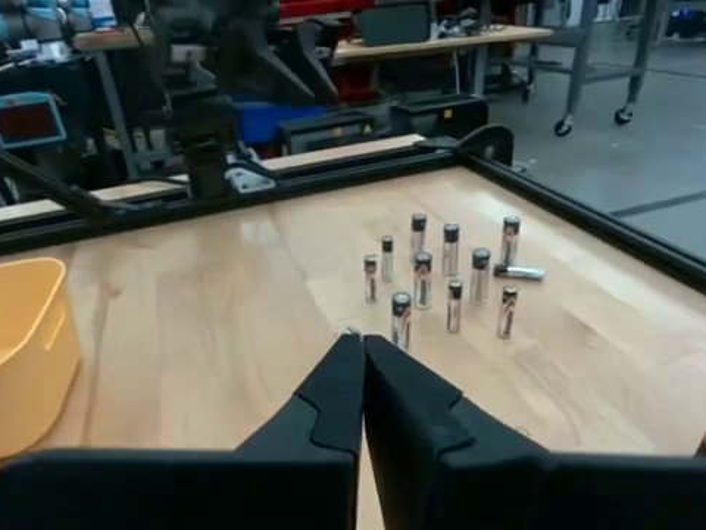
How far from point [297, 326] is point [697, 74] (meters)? 5.539 m or so.
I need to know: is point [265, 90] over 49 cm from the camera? no
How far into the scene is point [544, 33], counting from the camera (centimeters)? The camera is 307.6 cm from point [544, 33].
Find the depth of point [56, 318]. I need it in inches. Somewhere near 12.7 in.
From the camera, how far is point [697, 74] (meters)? Estimated at 4.569 m.
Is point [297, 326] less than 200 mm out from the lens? no
